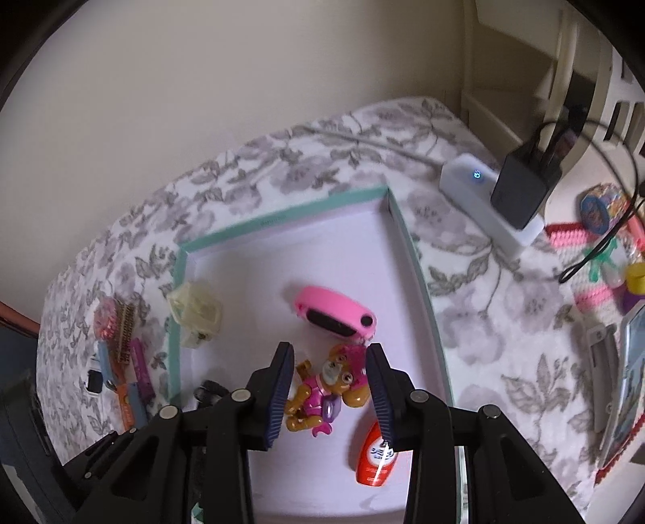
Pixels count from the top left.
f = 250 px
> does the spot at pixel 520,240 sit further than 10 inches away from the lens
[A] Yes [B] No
B
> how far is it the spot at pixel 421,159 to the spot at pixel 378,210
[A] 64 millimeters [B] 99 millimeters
B
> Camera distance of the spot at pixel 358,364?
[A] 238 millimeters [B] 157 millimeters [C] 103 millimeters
B
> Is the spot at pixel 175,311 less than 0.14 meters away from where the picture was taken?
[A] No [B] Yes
A
